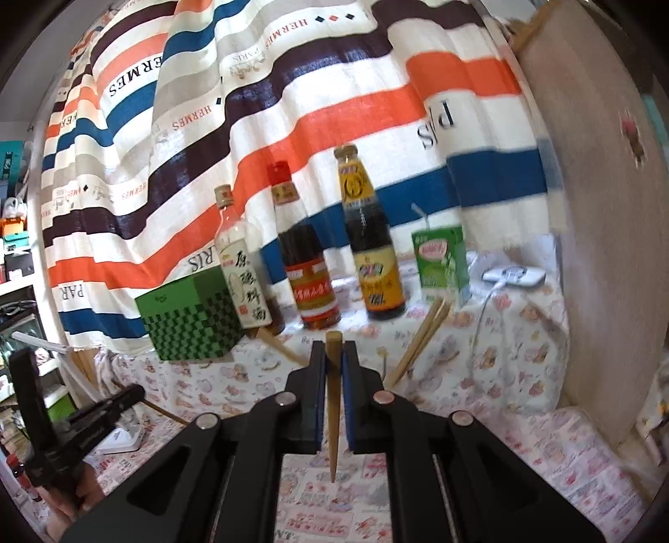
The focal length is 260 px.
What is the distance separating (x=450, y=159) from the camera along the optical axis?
0.810ft

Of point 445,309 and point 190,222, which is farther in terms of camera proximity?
point 190,222

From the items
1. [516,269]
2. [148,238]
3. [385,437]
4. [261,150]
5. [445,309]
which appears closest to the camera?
[385,437]

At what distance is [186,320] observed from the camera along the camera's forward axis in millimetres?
355

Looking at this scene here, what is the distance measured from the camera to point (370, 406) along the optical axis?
0.074 metres

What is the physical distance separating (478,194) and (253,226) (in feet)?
1.063

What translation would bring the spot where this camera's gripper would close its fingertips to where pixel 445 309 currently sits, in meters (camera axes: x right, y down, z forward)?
(0.099, -0.012, 0.082)

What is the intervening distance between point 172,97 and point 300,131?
0.282 m

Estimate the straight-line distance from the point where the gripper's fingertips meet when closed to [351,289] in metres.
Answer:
0.323

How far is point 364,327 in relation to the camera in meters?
0.344

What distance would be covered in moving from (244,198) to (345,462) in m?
0.417

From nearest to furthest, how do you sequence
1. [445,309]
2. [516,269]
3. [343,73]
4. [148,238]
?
[445,309]
[343,73]
[516,269]
[148,238]

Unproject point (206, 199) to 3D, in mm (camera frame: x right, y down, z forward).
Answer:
(-237, -155, 422)

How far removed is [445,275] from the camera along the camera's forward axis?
1.045 feet

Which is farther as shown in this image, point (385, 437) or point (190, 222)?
point (190, 222)

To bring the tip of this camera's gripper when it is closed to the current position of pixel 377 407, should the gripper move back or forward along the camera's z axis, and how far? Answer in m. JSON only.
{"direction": "back", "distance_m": 0.057}

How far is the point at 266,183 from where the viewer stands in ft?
1.204

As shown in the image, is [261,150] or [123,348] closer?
[261,150]

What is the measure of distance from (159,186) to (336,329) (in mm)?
399

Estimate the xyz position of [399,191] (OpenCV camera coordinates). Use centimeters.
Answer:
(9.6, -13.0, 34.5)

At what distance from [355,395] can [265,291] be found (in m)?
0.332

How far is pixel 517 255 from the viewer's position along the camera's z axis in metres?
0.356

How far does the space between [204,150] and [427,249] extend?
0.424 m

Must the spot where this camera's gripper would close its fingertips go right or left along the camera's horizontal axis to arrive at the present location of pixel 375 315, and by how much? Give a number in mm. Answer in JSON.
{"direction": "right", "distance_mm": 58}

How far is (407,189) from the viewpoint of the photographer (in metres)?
0.342

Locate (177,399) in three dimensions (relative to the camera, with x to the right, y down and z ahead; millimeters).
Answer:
(-340, 256, 443)

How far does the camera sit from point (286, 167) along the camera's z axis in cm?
34.3
